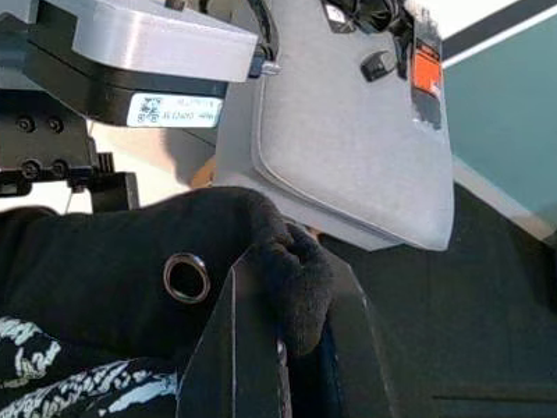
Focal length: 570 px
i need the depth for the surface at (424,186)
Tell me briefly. From the viewpoint of this photo, the surface at (424,186) is 1130 mm away.
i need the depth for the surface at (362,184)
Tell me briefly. From the viewpoint of this photo, the surface at (362,184) is 1002 mm away.
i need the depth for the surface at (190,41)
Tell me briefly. From the viewpoint of this photo, the surface at (190,41) is 131 mm away.
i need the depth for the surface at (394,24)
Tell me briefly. From the viewpoint of this photo, the surface at (394,24) is 1168 mm away.
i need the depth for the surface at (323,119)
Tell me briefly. From the viewpoint of this photo, the surface at (323,119) is 968 mm away.
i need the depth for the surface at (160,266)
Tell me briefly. From the viewpoint of this photo, the surface at (160,266) is 116 mm away.
